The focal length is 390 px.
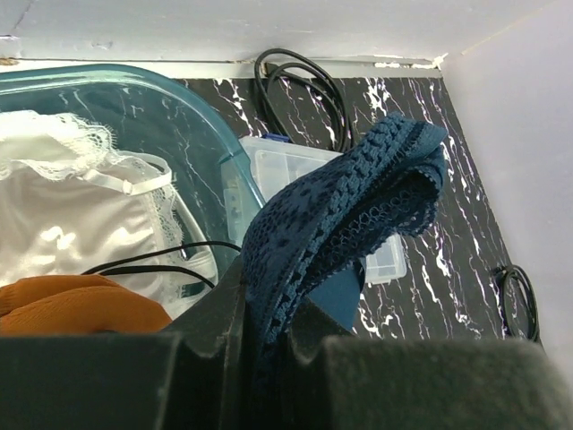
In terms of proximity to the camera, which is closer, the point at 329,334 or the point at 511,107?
the point at 329,334

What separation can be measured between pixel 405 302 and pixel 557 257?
426 millimetres

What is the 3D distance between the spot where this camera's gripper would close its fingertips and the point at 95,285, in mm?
110

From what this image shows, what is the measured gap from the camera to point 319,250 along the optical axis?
0.332 feet

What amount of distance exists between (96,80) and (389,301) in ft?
1.261

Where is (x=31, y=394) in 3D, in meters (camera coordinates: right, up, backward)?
(-0.020, -0.014, -0.029)

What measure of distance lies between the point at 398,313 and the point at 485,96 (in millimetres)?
506

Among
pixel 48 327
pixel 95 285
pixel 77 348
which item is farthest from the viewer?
pixel 95 285

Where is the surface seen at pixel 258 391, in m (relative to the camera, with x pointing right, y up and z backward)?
(-0.006, -0.036, -0.078)

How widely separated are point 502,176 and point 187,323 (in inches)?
32.01

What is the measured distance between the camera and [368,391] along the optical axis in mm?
31

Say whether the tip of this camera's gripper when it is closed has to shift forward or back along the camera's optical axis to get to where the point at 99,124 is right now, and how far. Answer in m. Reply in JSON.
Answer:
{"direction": "forward", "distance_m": 0.062}

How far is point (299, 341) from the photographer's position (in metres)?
0.072

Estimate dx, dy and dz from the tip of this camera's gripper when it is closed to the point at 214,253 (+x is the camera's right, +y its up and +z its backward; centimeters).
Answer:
(-4.5, -1.0, -14.5)

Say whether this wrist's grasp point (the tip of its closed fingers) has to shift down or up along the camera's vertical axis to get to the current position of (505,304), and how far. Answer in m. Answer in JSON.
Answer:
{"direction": "down", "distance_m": 0.132}

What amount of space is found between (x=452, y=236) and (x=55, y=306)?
56.6 cm

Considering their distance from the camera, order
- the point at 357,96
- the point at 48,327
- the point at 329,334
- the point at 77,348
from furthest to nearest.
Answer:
the point at 357,96 → the point at 48,327 → the point at 329,334 → the point at 77,348

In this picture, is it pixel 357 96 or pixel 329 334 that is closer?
pixel 329 334

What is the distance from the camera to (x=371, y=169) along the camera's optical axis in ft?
0.326

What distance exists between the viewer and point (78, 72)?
21.3cm

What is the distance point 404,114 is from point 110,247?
50.2cm

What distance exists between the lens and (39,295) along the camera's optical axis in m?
0.174

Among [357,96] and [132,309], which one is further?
[357,96]

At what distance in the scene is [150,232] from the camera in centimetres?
25.7

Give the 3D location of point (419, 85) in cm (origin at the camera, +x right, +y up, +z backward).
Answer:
(22.5, 22.0, -66.9)

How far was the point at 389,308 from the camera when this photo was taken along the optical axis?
0.462m

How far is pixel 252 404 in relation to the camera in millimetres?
78
